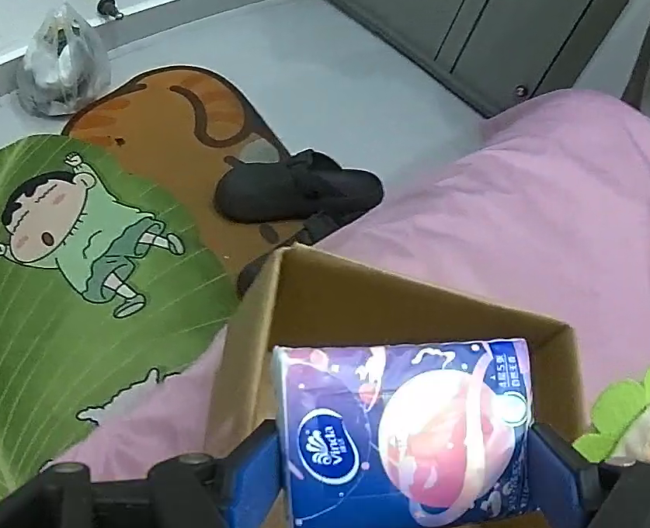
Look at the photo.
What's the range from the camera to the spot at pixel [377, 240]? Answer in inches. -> 16 inches
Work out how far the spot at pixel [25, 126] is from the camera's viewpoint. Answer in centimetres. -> 96 centimetres
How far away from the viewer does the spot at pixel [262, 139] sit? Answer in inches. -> 42 inches
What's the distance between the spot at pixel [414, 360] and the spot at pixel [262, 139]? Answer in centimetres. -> 98 centimetres
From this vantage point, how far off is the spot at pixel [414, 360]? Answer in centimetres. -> 14 centimetres
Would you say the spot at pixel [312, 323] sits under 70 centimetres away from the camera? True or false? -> true
